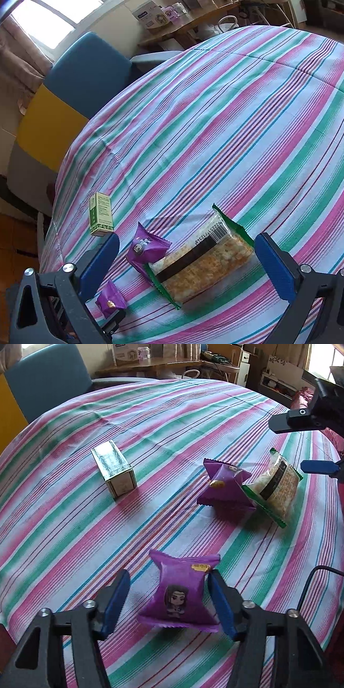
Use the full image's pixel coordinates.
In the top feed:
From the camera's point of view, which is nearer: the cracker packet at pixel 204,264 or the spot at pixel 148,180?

The cracker packet at pixel 204,264

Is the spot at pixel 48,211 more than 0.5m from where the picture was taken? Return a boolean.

True

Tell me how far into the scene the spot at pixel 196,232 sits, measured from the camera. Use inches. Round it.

5in

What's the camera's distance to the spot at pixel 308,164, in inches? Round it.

5in

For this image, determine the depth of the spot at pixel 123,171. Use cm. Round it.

29cm

